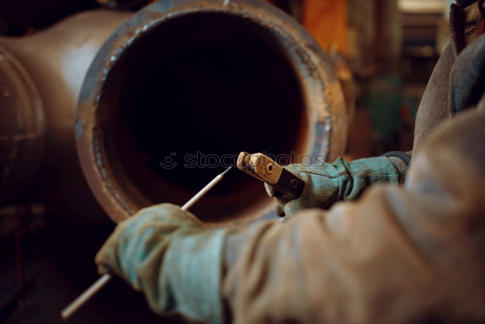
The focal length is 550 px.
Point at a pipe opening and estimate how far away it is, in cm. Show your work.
Position in the image: (200, 111)
Edge pixels: (117, 182), (282, 42)
Span in pixels = √((282 - 117)² + (182 - 42)²) = 216 px
Physical span ≈ 49.6 cm
Distance from the camera = focal length × physical span / span in pixels = 550 × 49.6 / 216 = 126.3 cm
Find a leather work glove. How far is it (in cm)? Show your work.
Position in the image: (335, 182)
Edge pixels: (270, 196), (397, 167)
Span in pixels = √((397 - 270)² + (196 - 167)²) = 130 px
Physical span ≈ 23.0 cm
Distance from the camera = focal length × physical span / span in pixels = 550 × 23.0 / 130 = 97.3 cm
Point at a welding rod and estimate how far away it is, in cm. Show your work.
Position in the image: (108, 276)
Edge pixels: (62, 317), (231, 166)
Span in pixels = √((231 - 62)² + (317 - 166)²) = 227 px
Physical span ≈ 29.8 cm
Distance from the camera = focal length × physical span / span in pixels = 550 × 29.8 / 227 = 72.2 cm
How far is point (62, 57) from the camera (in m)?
1.19
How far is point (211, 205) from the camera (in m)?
1.21
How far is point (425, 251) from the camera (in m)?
0.63
